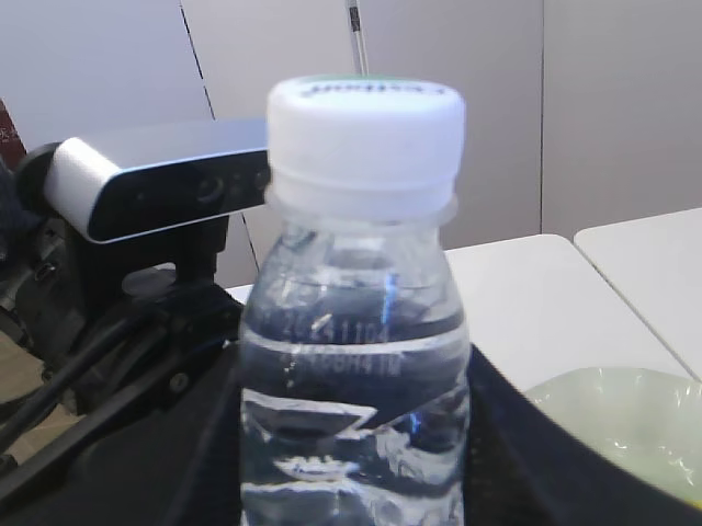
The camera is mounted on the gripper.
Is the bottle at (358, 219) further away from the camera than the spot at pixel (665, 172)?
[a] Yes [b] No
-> b
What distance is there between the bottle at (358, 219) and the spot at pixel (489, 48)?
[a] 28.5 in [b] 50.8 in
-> b
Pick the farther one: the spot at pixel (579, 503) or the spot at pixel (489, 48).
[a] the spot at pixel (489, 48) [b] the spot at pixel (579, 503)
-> a
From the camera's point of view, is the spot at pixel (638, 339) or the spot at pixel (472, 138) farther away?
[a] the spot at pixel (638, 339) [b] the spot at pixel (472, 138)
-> b
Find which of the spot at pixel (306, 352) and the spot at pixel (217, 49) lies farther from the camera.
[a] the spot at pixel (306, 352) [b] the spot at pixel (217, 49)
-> b
